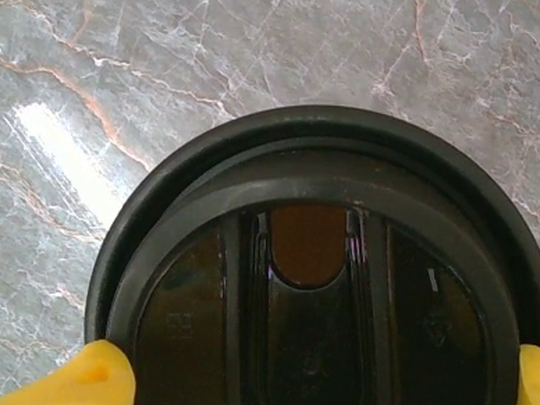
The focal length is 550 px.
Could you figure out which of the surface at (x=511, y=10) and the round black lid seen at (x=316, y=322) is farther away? The surface at (x=511, y=10)
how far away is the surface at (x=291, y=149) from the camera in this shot 10 cm
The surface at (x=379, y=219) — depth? 9 cm
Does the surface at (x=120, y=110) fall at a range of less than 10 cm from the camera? No
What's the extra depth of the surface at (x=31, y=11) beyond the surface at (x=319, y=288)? 11 cm
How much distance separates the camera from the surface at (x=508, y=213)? 10 cm
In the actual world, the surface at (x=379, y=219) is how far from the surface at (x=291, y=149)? 2 cm
